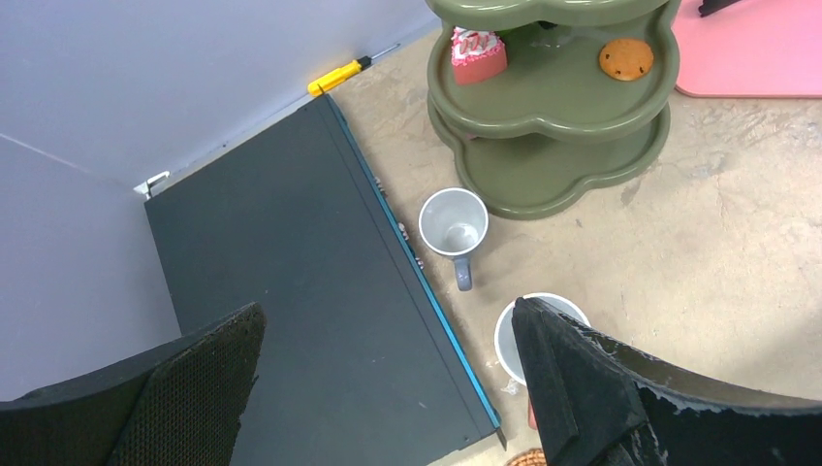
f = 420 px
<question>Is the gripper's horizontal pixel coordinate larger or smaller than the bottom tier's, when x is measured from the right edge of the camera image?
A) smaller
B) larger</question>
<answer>B</answer>
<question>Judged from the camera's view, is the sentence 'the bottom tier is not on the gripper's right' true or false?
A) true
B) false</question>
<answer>B</answer>
